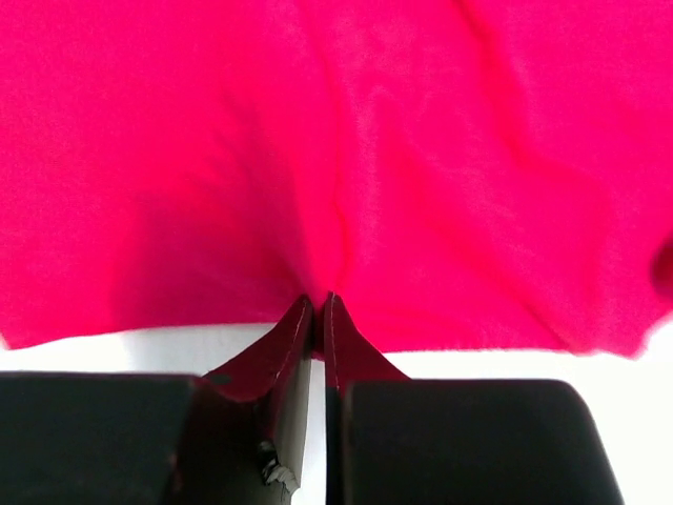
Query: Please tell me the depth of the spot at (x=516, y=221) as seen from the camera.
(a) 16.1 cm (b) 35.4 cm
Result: a
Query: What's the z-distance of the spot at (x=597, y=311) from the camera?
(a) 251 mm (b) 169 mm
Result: b
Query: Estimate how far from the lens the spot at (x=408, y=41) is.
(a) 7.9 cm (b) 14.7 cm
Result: b
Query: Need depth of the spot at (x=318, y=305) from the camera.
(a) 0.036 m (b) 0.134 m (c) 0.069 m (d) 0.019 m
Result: b
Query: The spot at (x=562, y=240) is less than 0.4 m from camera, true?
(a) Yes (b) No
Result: a
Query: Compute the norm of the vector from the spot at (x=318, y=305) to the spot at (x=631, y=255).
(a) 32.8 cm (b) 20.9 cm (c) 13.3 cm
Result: c
